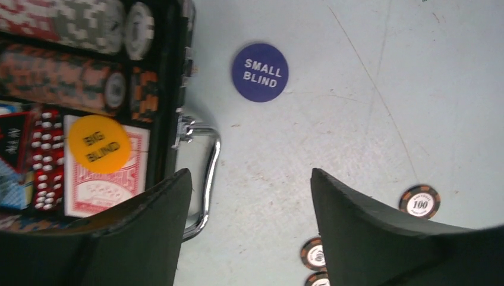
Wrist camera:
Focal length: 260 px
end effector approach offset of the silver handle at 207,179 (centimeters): 4.3
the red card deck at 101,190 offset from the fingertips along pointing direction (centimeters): 2.5
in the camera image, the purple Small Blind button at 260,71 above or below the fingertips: above
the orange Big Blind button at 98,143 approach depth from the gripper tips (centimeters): 4.6
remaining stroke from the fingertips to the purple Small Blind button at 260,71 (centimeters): 10.2
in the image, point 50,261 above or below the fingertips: below
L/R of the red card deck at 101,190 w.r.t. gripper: left
